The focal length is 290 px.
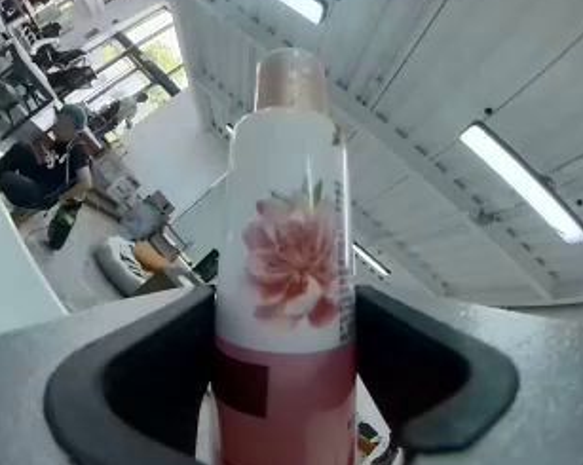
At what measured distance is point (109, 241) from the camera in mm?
3012

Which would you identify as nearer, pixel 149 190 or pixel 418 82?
pixel 418 82

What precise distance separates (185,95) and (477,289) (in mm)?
6519

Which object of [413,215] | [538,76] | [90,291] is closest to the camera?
[538,76]

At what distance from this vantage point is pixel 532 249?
8.040 ft

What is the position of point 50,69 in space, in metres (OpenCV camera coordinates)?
(-3.844, -2.276, 3.184)

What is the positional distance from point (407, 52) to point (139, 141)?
17.718 ft

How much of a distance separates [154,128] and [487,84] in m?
5.827

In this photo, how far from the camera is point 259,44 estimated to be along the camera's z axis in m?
2.443

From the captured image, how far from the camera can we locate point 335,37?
79.54 inches

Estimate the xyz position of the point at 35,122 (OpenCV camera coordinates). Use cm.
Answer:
(-314.5, -111.6, 261.9)

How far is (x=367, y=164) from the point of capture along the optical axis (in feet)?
10.706

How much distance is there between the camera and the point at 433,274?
4366 millimetres

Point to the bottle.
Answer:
[291, 236]

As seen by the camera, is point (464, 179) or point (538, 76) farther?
point (464, 179)

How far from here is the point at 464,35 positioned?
1.342m

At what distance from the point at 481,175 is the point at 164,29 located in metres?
6.974

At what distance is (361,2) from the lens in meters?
1.591
